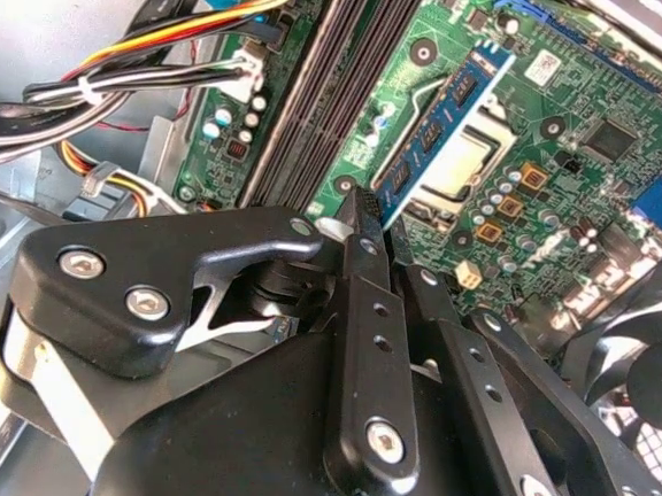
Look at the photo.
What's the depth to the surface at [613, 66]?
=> The surface at [613, 66] sits about 8.0 inches away.
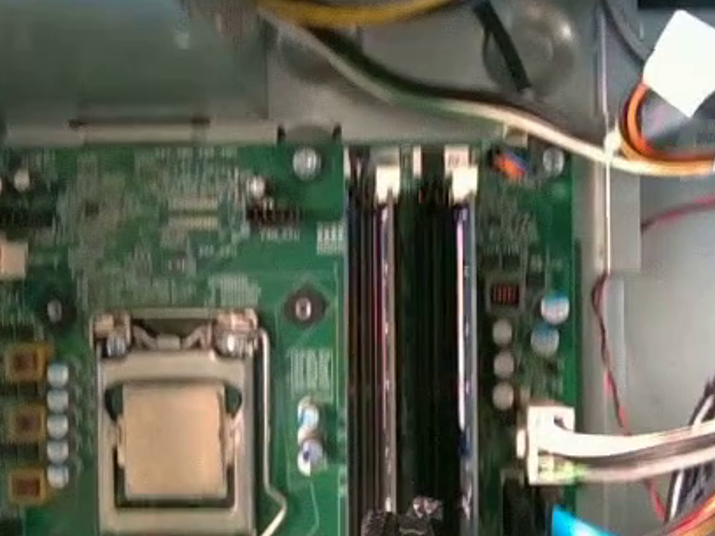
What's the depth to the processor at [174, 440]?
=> The processor at [174, 440] sits about 8.0 inches away.
